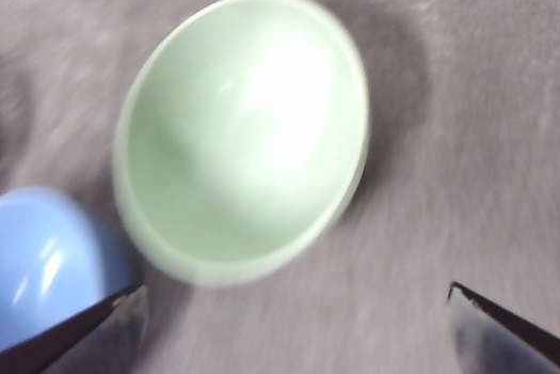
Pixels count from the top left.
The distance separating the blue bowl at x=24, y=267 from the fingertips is 258 millimeters.
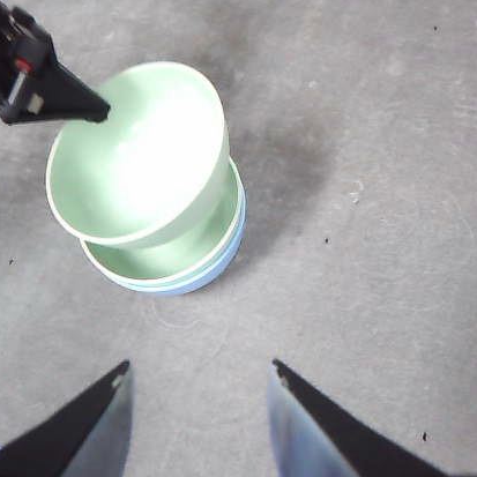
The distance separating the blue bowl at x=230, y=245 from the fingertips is 265 millimeters.
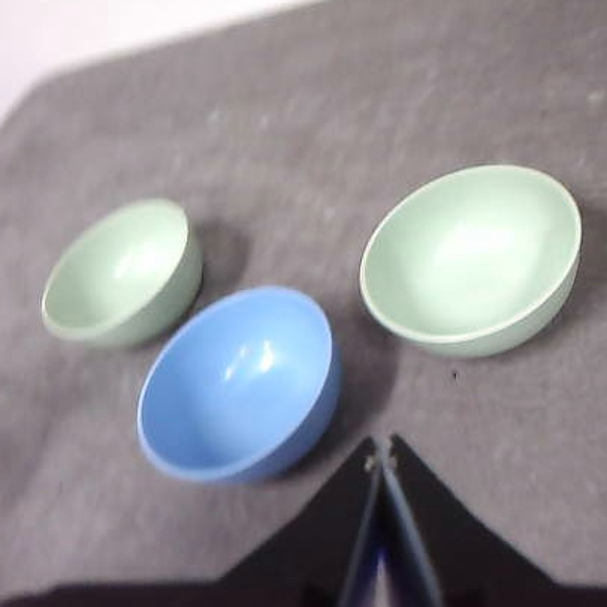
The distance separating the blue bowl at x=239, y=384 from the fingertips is 353 millimeters.
